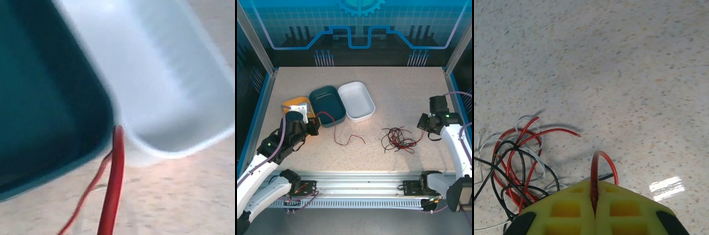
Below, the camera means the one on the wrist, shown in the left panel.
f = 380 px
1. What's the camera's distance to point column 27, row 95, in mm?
about 360 mm
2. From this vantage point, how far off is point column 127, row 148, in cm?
about 33.8 cm
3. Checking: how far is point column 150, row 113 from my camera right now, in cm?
about 42.2 cm
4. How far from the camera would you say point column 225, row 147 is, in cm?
about 45.4 cm
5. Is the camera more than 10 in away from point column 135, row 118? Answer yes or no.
yes
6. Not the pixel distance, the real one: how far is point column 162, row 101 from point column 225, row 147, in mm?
about 95 mm
